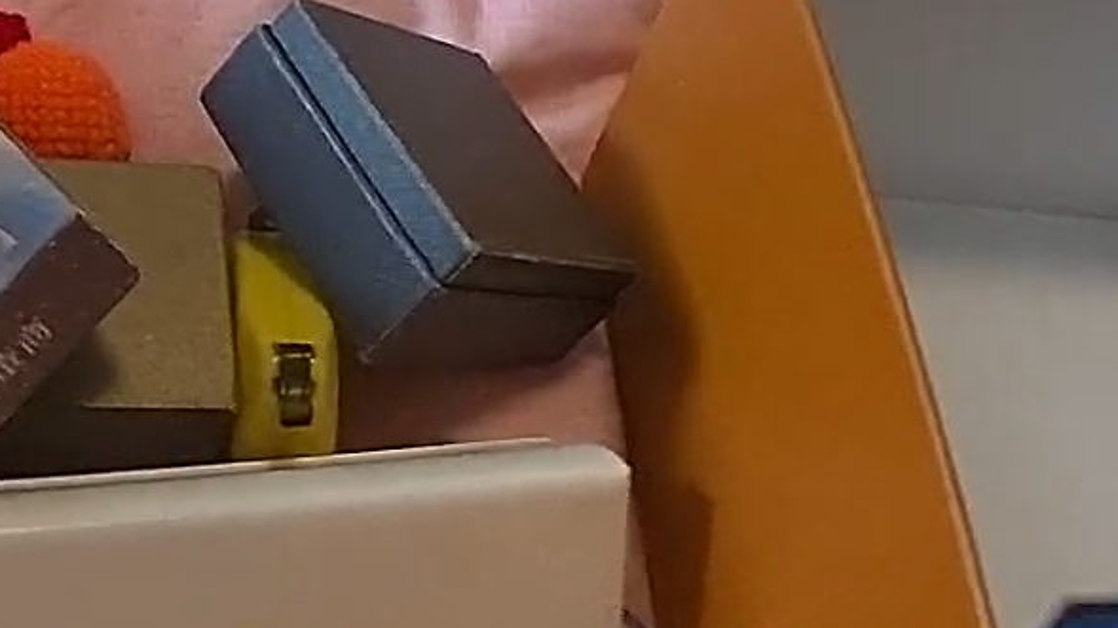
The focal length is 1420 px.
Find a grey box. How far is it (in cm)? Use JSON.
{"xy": [412, 192], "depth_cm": 26.2}
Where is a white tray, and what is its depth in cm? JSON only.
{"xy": [204, 591], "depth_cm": 22.7}
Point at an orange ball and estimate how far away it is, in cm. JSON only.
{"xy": [61, 97], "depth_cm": 28.6}
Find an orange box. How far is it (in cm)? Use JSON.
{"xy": [792, 401], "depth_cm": 25.1}
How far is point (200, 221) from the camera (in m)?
0.28
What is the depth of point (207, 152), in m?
0.31
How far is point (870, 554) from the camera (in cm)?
22.3
